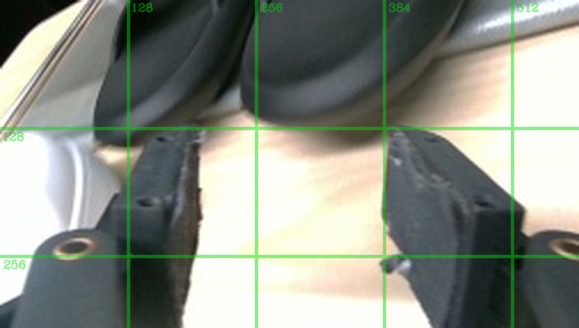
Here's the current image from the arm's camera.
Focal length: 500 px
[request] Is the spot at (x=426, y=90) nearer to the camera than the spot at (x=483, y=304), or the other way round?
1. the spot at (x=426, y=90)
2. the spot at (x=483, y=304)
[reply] 2
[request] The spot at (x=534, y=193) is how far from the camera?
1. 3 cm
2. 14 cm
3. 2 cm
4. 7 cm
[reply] 2
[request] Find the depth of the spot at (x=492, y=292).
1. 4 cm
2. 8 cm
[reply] 2
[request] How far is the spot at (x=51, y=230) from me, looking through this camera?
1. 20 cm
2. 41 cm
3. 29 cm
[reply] 1
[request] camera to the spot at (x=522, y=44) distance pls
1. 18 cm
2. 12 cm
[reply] 1
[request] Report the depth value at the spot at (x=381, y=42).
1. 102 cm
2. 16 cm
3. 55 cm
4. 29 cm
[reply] 2
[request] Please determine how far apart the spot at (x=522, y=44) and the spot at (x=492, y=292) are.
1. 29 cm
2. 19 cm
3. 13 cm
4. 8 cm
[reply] 3
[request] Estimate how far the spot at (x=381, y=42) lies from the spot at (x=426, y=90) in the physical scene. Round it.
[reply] 4 cm
